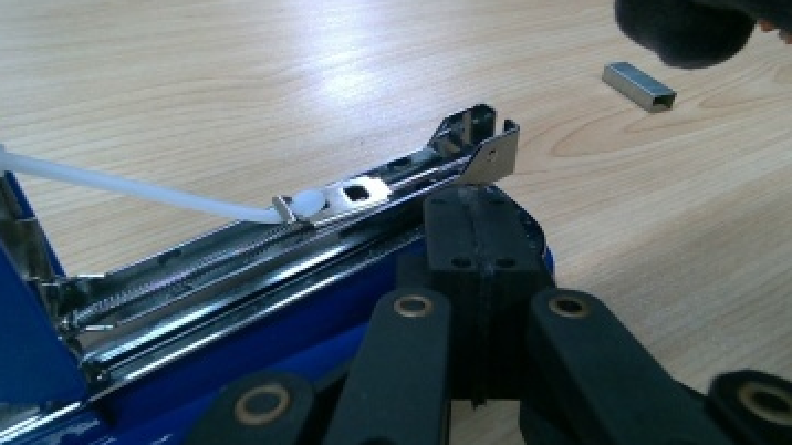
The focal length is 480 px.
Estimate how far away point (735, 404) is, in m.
0.053
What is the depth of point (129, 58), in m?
0.248
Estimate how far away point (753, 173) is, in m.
0.176
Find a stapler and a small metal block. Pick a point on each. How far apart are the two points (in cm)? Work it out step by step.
Stapler: pixel (275, 348), depth: about 8.7 cm
Small metal block: pixel (647, 91), depth: about 21.3 cm
Offset in the image plane: about 15.0 cm
Depth offset = 21.3 - 8.7 = 12.6 cm
Straight-line distance = sqrt(offset in the image plane^2 + depth offset^2) = sqrt(15.0^2 + 12.6^2) = 19.6 cm
